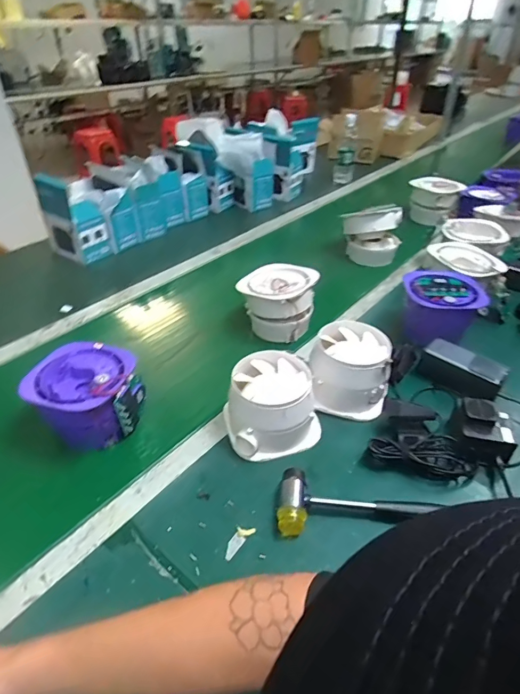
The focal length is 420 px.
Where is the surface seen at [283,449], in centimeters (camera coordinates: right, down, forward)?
(3.4, 14.7, 61.2)

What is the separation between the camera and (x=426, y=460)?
0.571 metres

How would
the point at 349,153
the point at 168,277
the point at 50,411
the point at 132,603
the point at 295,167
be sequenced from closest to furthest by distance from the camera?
the point at 132,603 < the point at 50,411 < the point at 168,277 < the point at 295,167 < the point at 349,153

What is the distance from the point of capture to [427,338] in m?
0.836

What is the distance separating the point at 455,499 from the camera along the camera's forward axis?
1.876ft

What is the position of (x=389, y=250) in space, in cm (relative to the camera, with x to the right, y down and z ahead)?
(32.0, -23.9, 104.8)

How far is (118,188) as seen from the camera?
3.387ft

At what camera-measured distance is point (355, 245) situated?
1.064m

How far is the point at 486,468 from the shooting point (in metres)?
0.577

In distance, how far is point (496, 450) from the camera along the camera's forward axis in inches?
22.55

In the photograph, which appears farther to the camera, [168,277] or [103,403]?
[168,277]

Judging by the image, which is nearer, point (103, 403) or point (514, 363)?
point (103, 403)

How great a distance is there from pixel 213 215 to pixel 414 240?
2.057ft

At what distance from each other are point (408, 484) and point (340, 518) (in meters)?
0.120

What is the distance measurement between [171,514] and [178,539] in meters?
0.035

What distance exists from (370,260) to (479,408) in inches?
21.84

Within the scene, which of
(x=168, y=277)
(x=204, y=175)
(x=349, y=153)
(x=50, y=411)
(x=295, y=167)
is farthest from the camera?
(x=349, y=153)

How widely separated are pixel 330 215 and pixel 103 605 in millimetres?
1462

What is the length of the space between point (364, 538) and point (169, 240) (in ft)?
3.466

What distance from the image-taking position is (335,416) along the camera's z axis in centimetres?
66.9

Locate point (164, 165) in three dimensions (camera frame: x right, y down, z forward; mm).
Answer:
(-260, -496, 1158)

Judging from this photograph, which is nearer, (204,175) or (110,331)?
(204,175)

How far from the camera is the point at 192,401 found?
1.515 metres
